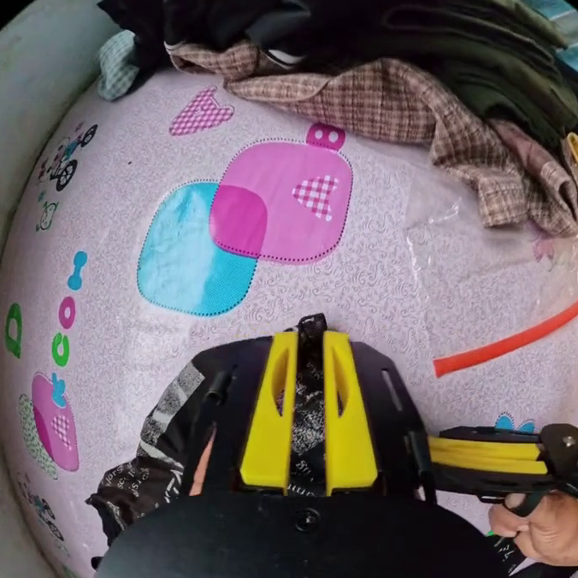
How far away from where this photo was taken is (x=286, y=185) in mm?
209

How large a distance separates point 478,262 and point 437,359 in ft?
0.326

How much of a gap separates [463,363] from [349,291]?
121mm

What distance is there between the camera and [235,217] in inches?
8.07

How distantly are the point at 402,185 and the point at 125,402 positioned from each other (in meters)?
0.324

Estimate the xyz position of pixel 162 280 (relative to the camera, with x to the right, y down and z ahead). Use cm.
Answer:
(-11.0, -1.1, 19.8)

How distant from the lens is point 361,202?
0.202 metres

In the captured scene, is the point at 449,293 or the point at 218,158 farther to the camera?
the point at 218,158

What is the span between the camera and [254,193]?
0.686 ft

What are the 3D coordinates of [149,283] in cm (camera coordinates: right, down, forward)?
(-12.5, -0.9, 19.8)

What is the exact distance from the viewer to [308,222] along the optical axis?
7.88 inches

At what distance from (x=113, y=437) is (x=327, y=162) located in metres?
0.340

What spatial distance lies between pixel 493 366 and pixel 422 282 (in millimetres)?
108

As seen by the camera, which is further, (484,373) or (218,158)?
(218,158)

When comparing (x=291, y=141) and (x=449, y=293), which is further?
(x=291, y=141)

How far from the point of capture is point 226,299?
0.190 metres

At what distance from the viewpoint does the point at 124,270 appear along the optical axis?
0.204 meters

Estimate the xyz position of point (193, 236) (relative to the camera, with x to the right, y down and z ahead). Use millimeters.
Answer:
(-83, -48, 204)

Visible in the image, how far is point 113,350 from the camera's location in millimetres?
189

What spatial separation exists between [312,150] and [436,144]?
0.116 m

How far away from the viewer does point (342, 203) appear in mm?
203
